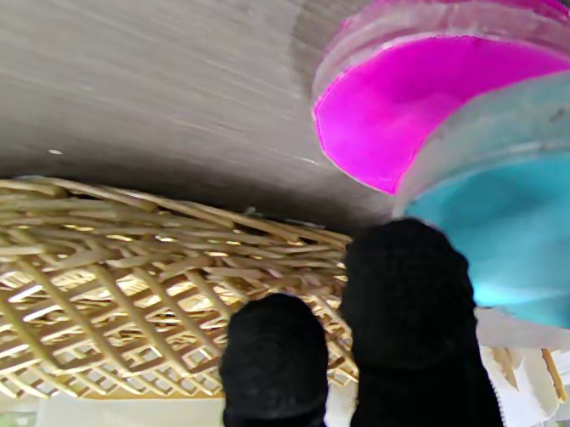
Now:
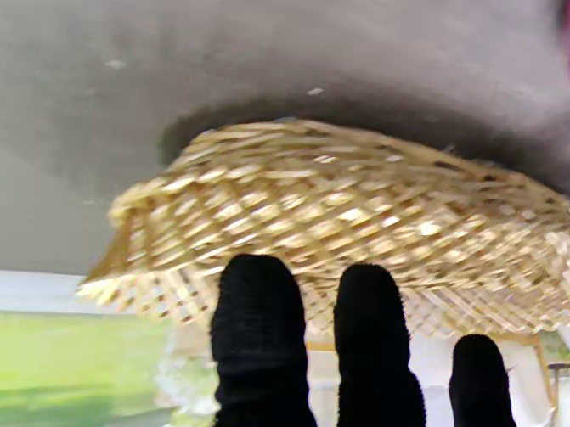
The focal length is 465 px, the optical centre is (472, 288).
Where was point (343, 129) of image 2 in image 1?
[108, 190]
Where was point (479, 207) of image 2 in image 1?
[278, 279]
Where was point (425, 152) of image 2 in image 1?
[218, 214]
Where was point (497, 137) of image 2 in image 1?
[301, 203]
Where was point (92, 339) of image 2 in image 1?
out of view
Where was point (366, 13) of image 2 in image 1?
[80, 80]
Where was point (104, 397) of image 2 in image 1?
out of view
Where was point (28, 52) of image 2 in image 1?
out of view
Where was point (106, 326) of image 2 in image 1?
out of view
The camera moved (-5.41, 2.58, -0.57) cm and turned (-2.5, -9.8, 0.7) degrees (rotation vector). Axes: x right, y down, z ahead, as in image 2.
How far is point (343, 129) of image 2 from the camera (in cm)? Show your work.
Match in image 1: (108, 190)
Lens distortion: small
Corrected for the turn = (108, 190) rotated by (2.5, 9.8, -0.7) degrees = (218, 184)
Disparity in x = 218 − 343 = -125 px
Pixels from centre = 218 − 472 = -254 px
Depth = (focal length × move right − pixels from centre × move ahead) ÷ disparity = (465 × (-5.41) − (-254) × (-0.57)) ÷ (-125) = (-2515.65 − 144.78) ÷ (-125) = -2660.43 ÷ (-125) = 21.3 cm
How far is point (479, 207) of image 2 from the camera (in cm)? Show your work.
Match in image 1: (278, 279)
Lens distortion: small
Corrected for the turn = (278, 279) rotated by (2.5, 9.8, -0.7) degrees = (366, 261)
Disparity in x = 366 − 479 = -113 px
Pixels from centre = 366 − 472 = -106 px
Depth = (focal length × move right − pixels from centre × move ahead) ÷ disparity = (465 × (-5.41) − (-106) × (-0.57)) ÷ (-113) = (-2515.65 − 60.42) ÷ (-113) = -2576.07 ÷ (-113) = 22.8 cm
